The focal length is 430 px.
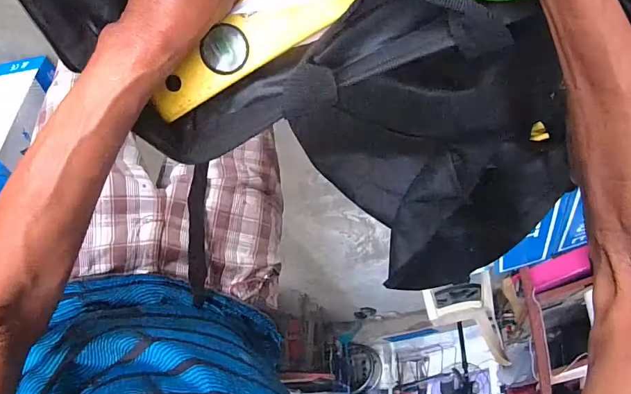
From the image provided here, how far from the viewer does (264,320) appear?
1.545 ft

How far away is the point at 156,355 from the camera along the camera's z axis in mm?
280

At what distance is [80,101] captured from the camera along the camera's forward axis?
0.757ft

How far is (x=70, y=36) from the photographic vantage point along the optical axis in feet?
0.808

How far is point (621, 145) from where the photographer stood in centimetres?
20.0

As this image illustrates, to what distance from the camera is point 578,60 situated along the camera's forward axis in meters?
0.206

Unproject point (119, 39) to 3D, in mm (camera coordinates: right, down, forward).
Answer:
(-122, -96, 233)

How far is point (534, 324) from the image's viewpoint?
1.462 m

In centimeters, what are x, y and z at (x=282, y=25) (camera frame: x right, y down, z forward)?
(-2.2, -11.8, 27.8)

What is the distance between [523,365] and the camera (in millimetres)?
2462

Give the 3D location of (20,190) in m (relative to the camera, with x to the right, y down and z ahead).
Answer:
(-0.186, 0.002, 0.226)

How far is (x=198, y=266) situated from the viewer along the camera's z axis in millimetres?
436
